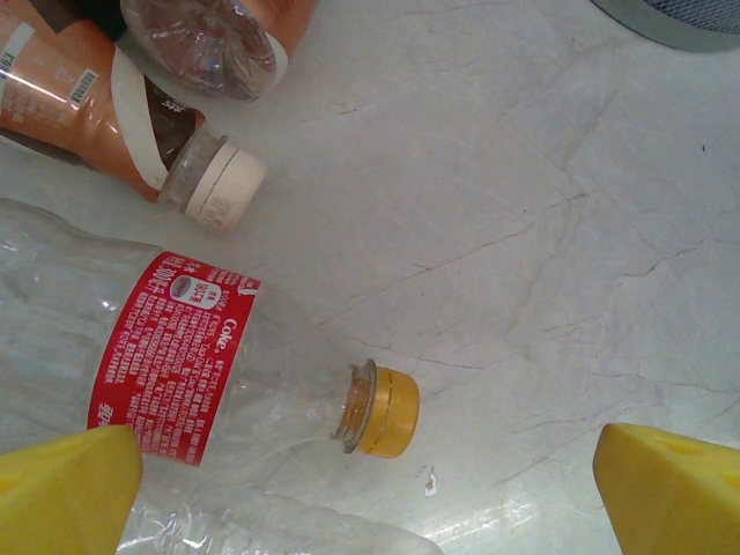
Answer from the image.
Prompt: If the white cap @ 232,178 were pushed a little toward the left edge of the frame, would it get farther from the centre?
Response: Yes.

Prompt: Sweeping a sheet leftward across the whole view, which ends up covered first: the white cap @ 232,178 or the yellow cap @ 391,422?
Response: The yellow cap.

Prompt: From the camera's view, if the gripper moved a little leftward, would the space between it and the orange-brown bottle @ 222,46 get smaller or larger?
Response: Smaller.

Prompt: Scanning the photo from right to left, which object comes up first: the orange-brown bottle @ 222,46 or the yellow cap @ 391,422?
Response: The yellow cap.

